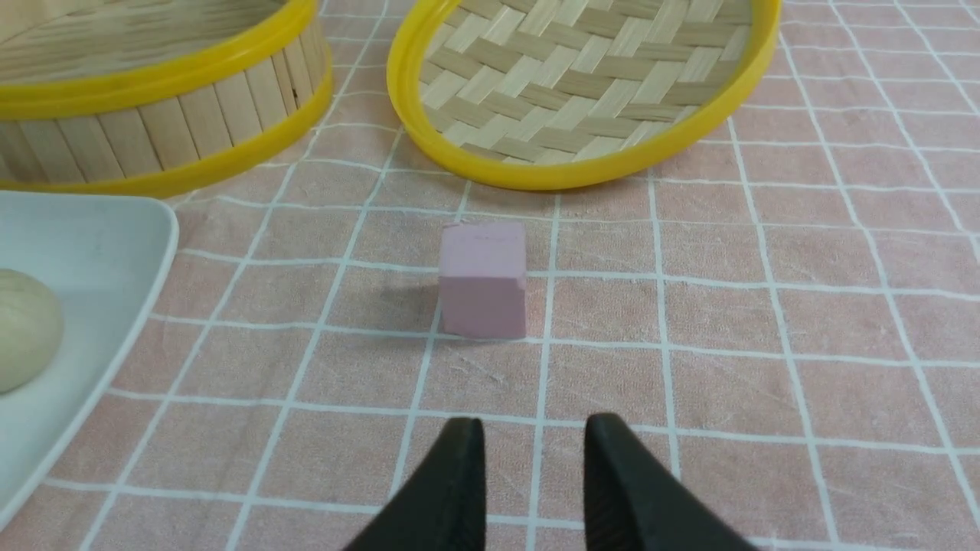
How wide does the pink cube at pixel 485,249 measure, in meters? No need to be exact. around 0.03m
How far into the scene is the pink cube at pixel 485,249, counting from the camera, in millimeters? around 278mm
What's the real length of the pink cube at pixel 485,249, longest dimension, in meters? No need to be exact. around 0.05m
